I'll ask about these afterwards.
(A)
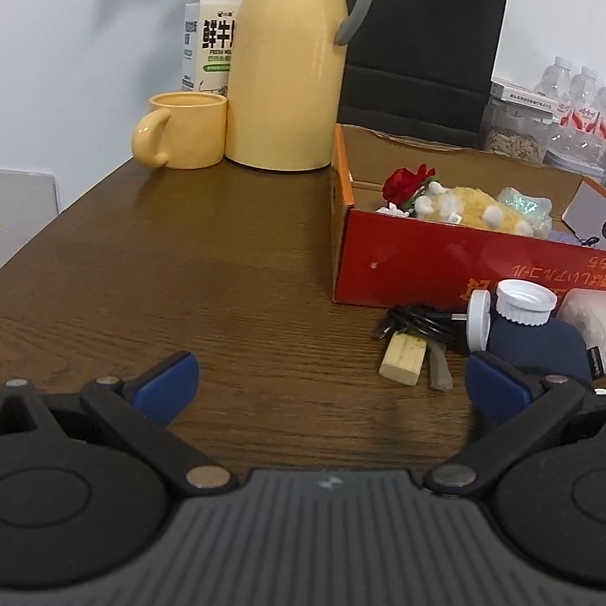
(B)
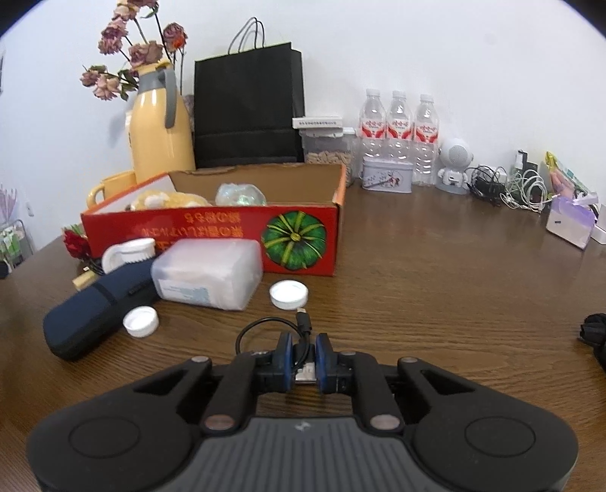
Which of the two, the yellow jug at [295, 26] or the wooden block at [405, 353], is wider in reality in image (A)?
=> the yellow jug
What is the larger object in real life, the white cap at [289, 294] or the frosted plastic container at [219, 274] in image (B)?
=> the frosted plastic container
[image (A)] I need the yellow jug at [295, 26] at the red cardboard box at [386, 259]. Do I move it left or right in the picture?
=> right
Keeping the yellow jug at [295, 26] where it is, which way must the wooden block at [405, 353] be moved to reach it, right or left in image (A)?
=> left
